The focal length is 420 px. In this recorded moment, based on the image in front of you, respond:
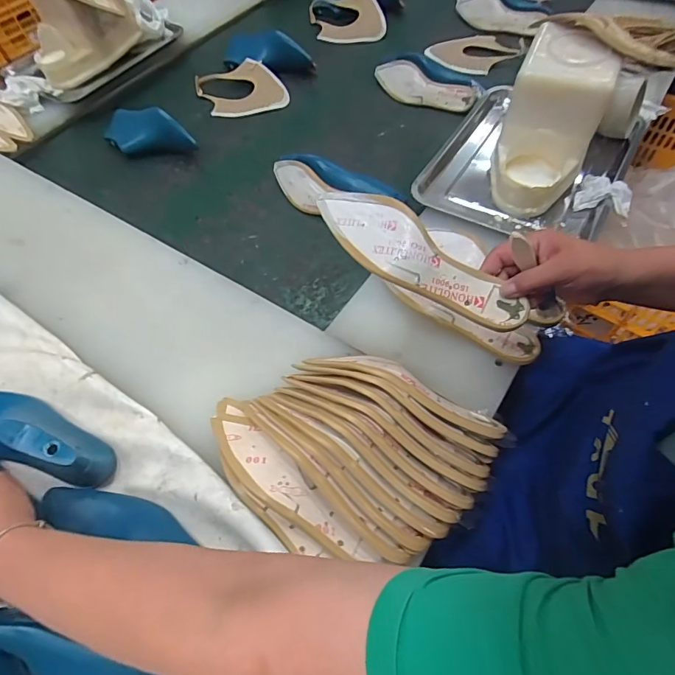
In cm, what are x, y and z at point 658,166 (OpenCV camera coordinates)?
(86.2, -45.8, 113.2)

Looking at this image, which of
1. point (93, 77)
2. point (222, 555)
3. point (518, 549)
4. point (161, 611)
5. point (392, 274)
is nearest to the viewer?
point (161, 611)

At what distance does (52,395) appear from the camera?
1.822 feet

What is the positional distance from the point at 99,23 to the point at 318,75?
0.54m

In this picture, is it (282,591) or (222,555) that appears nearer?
(282,591)

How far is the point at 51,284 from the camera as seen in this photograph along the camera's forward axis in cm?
67.7

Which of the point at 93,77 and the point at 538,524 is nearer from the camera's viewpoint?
the point at 538,524

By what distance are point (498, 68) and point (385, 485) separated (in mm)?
1045

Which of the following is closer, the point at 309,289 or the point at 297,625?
the point at 297,625

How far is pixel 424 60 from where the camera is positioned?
0.98 metres

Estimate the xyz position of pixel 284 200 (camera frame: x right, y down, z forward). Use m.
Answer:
(-0.105, -0.269, 0.824)

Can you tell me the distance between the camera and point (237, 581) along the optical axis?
0.25 meters

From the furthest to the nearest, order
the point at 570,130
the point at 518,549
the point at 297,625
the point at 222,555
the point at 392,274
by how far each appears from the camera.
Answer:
the point at 570,130 > the point at 518,549 > the point at 392,274 > the point at 222,555 > the point at 297,625

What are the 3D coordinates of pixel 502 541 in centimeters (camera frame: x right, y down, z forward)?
(19.5, 24.2, 49.9)

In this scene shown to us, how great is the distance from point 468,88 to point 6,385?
1014mm

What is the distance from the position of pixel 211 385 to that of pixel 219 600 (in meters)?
0.34

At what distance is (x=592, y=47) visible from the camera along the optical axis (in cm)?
61.1

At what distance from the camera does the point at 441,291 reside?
0.43 meters

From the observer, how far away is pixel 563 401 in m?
0.56

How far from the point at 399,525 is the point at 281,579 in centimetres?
21.1

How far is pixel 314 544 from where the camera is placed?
43.2 cm

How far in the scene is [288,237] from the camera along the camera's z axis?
772 millimetres

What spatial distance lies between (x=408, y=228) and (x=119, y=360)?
428 mm
